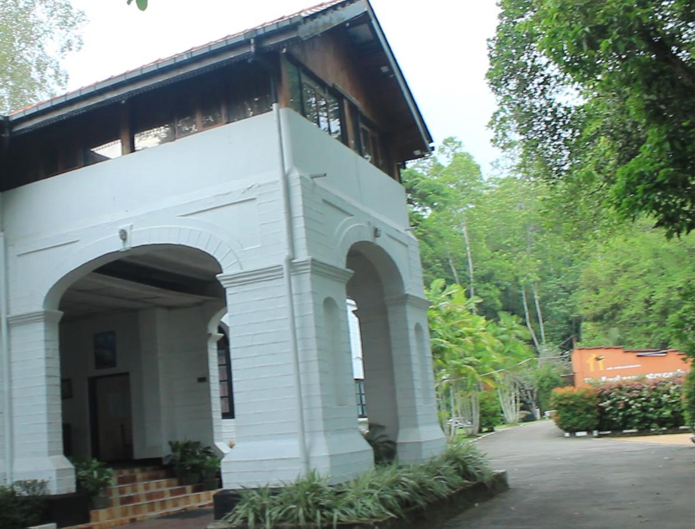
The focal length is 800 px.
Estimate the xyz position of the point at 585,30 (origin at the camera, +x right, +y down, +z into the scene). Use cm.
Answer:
(254, -250, 853)

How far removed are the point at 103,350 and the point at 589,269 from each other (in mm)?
25571

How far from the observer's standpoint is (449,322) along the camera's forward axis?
2528 centimetres

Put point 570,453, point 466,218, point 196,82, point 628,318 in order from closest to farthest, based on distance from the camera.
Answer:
point 196,82 < point 570,453 < point 628,318 < point 466,218

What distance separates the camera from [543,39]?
8992mm

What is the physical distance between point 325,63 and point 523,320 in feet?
126

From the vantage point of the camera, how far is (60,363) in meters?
15.6

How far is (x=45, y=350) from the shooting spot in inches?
431

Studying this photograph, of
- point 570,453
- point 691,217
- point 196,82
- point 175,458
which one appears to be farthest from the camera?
point 570,453

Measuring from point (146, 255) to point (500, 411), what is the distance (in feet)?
73.0

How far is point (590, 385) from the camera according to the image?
22516 millimetres

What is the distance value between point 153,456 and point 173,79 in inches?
284

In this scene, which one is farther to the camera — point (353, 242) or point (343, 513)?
point (353, 242)

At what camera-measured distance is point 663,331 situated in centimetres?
2628

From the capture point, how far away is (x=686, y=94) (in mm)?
8289

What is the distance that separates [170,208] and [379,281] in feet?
12.9

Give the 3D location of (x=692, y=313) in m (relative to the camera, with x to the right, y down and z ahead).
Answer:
(4.54, 0.65, 10.52)

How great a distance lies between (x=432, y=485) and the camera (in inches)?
394

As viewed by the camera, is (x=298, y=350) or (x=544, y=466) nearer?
(x=298, y=350)

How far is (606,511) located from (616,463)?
5.82 metres

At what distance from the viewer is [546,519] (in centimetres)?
933

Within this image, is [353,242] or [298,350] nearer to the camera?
[298,350]

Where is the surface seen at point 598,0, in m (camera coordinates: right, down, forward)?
(2.78, -2.92, 8.84)
